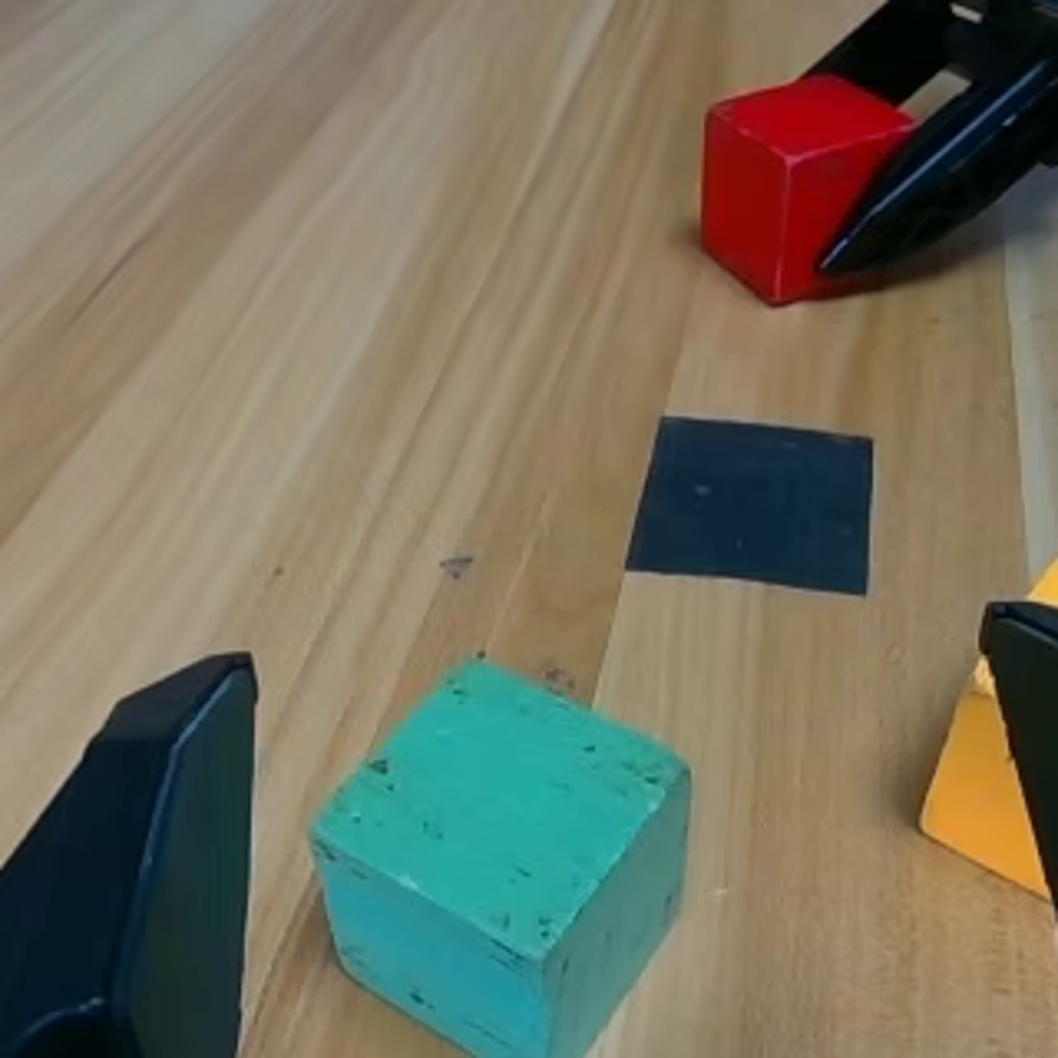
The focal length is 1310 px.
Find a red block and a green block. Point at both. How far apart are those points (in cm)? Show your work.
Red block: at (798, 150), depth ~ 31.7 cm
Green block: at (504, 848), depth ~ 17.7 cm
Difference across the image ~ 16.4 cm
Depth difference = 31.7 - 17.7 = 14.0 cm
Total distance = sqrt(difference across the image**2 + depth difference**2) = sqrt(16.4**2 + 14.0**2) = 21.6 cm
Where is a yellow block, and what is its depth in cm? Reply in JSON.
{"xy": [973, 814], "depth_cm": 20.9}
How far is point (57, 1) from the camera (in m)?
0.547
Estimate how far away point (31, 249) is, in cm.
39.0
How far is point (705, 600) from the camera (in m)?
0.265
